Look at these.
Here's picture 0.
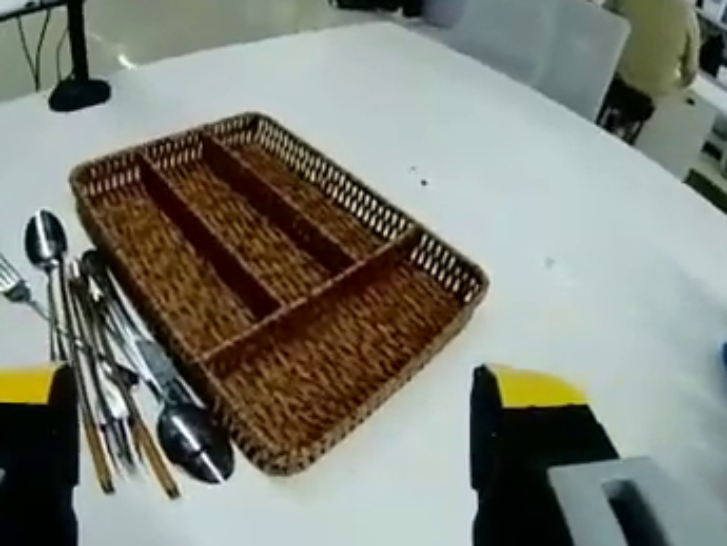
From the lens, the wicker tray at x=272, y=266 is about 41.6 cm away.
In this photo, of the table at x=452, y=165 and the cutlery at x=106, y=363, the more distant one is the table.
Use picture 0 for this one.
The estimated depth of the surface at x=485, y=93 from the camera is 86.1 cm.
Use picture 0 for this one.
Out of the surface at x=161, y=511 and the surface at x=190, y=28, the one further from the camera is the surface at x=190, y=28.
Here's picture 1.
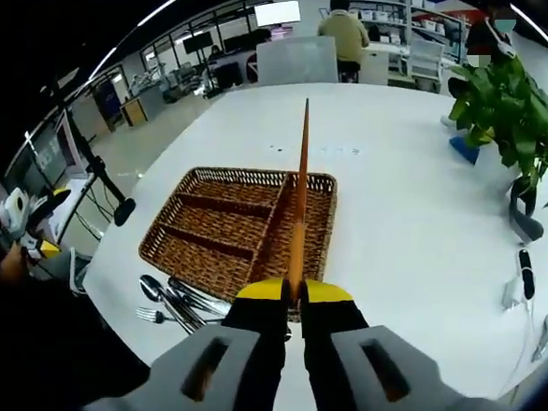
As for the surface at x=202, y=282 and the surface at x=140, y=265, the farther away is the surface at x=140, y=265.
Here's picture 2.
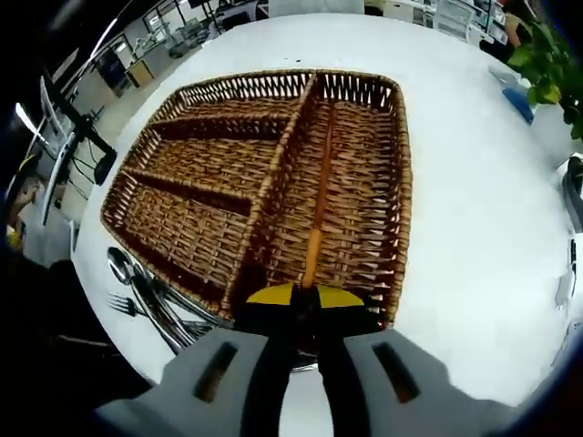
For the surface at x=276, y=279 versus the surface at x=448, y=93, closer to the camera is the surface at x=276, y=279.
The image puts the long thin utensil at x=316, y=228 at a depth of 15.7 cm.
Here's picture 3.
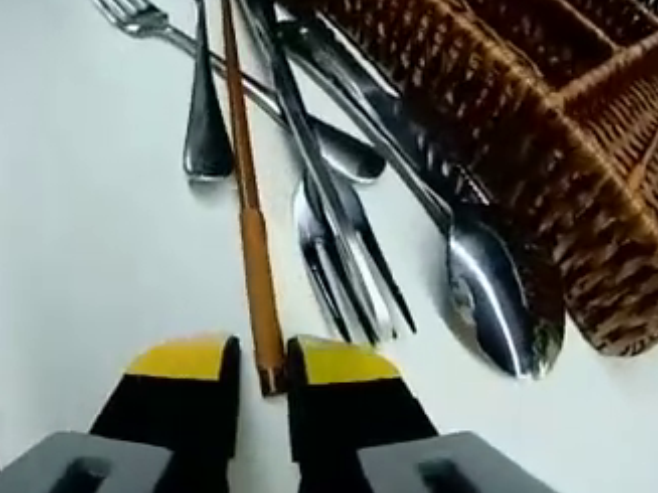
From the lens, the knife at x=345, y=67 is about 18.5 cm away.
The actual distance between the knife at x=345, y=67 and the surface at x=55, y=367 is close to 17.2 cm.
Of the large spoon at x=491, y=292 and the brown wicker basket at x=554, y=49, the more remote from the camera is the brown wicker basket.
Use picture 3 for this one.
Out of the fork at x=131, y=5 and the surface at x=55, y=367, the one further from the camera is the fork at x=131, y=5.
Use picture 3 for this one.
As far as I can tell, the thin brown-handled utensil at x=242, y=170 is 15.0 cm from the camera.
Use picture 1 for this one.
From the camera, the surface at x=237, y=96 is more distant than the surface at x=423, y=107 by 35.6 cm.
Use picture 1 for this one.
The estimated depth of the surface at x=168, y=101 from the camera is 435.0 cm.
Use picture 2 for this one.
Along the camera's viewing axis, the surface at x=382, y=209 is 15.6 cm out.
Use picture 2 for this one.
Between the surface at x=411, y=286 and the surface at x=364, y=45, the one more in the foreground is the surface at x=411, y=286.
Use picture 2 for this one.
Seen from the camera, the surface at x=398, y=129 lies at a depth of 14.2 cm.
